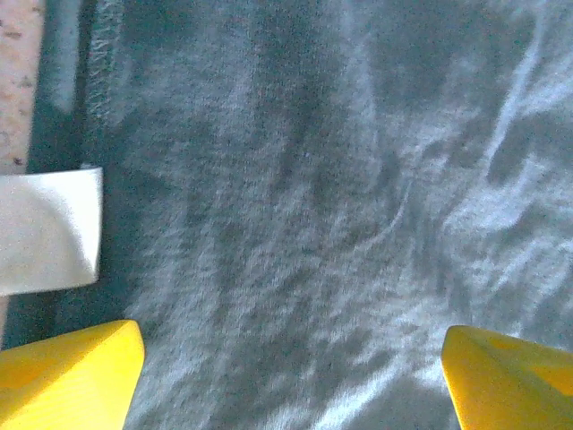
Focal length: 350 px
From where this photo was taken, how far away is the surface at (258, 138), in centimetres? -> 10.4
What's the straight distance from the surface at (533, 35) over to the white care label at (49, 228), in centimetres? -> 16.7
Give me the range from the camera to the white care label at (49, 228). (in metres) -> 0.096
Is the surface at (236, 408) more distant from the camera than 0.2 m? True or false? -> False.
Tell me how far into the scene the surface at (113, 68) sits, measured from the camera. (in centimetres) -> 9.2
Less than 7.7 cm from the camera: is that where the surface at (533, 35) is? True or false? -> False.
